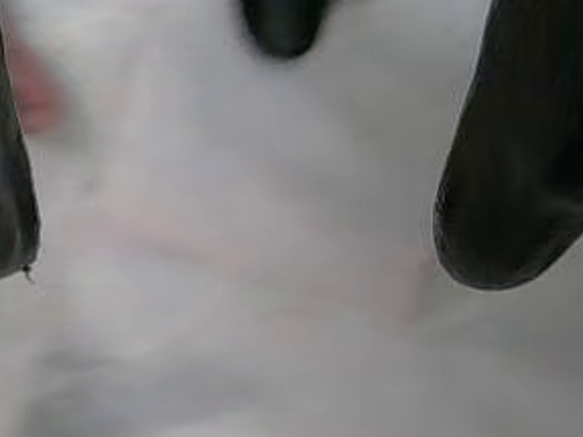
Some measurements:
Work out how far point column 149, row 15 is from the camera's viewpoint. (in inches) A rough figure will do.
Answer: About 25 inches
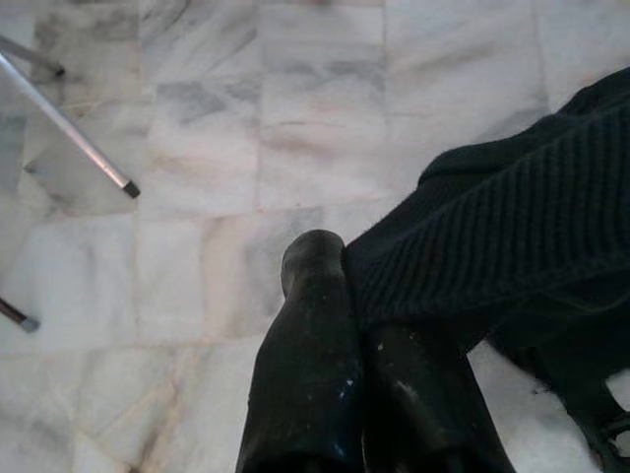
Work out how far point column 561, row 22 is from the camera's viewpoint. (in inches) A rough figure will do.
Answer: About 33 inches
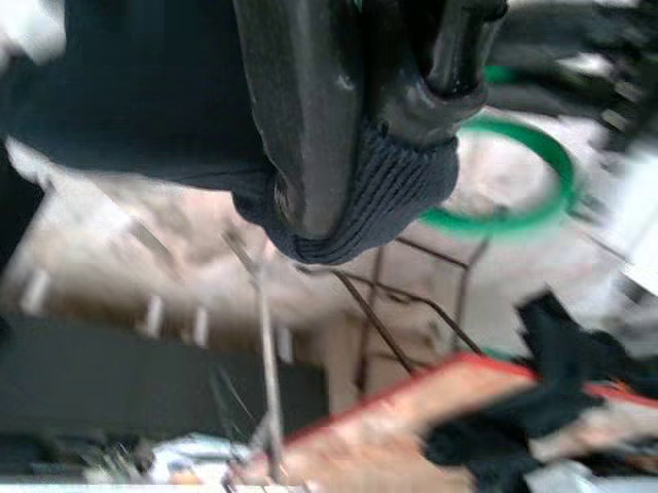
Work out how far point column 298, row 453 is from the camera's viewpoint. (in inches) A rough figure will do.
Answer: About 38 inches
